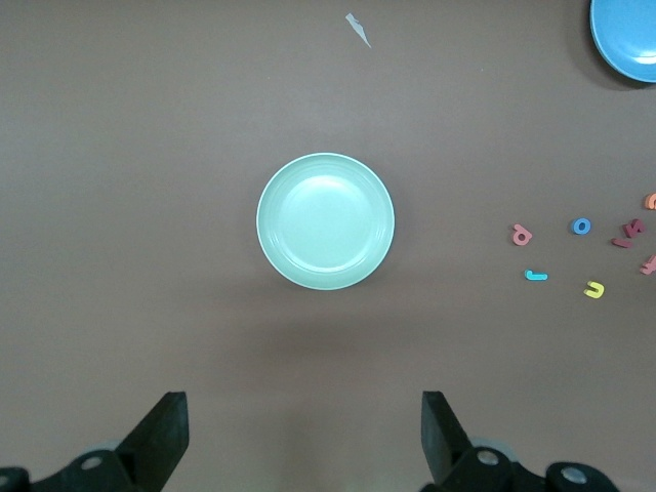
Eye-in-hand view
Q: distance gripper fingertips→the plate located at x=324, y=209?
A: About 440 mm from the plate located at x=324, y=209.
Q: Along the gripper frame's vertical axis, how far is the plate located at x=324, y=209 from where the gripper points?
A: The gripper should go 85 mm up.
